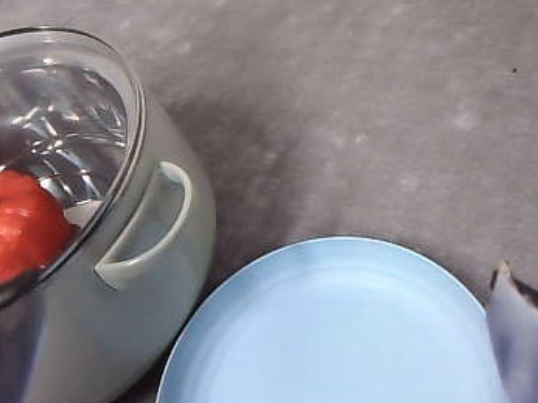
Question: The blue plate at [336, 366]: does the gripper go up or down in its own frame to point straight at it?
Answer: Down

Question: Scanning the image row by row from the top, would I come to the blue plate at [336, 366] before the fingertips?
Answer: No

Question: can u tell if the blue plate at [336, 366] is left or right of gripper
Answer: Right

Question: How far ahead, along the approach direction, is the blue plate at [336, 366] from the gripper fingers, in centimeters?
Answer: 22.3 centimeters

